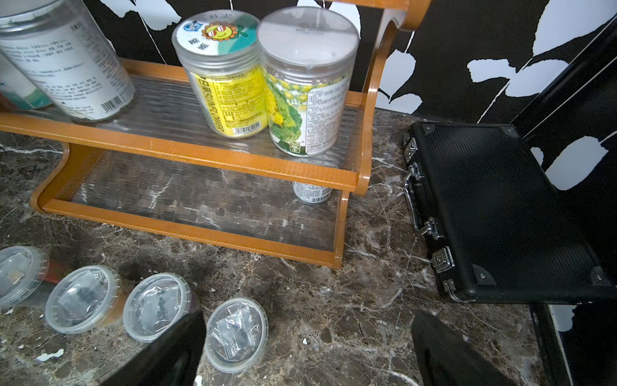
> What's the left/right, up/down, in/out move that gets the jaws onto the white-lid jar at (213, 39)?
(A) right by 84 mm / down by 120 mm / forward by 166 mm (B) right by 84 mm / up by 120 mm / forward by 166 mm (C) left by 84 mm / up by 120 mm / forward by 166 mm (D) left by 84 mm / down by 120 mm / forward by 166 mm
(C) left by 84 mm / up by 120 mm / forward by 166 mm
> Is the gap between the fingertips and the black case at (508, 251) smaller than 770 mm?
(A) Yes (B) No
(A) Yes
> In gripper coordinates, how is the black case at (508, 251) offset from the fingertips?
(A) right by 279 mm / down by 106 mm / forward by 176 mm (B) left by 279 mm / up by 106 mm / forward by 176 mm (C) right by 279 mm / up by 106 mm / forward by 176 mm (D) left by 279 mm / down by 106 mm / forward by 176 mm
(A) right by 279 mm / down by 106 mm / forward by 176 mm
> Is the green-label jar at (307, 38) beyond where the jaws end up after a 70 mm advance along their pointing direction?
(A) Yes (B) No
(A) Yes
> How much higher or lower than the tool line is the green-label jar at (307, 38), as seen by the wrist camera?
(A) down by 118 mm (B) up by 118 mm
(B) up by 118 mm
